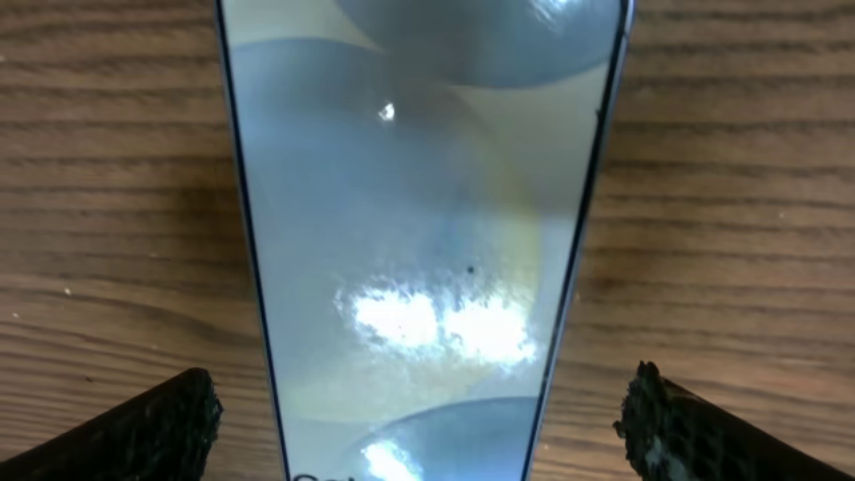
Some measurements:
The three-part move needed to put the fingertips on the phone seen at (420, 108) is 0 cm left, 6 cm up and 2 cm forward.
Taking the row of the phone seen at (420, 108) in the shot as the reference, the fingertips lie below it.
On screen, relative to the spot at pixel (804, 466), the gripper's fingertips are higher.
